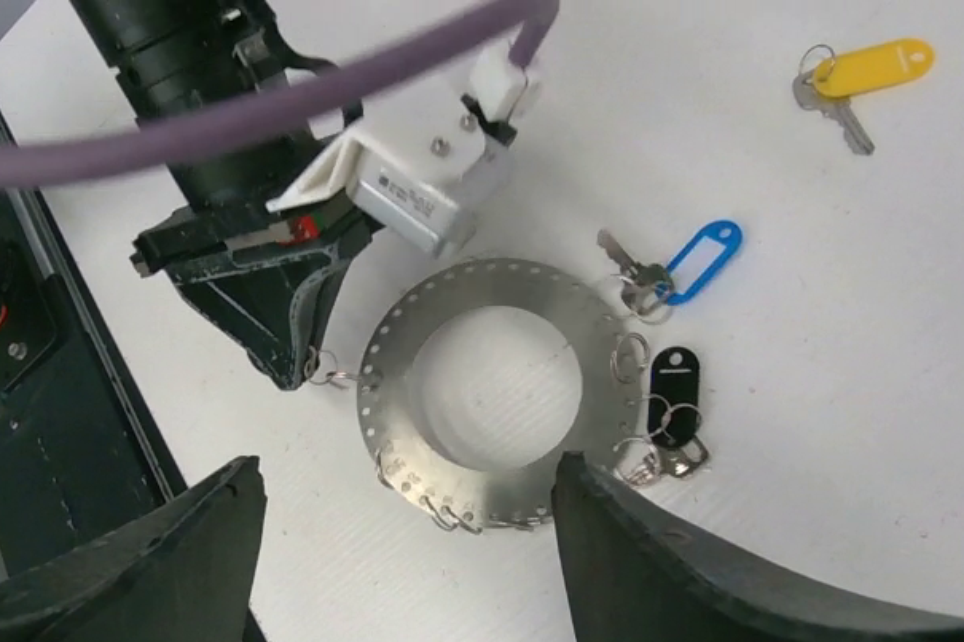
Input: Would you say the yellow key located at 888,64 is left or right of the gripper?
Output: right
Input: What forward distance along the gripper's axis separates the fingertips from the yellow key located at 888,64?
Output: approximately 23.5cm
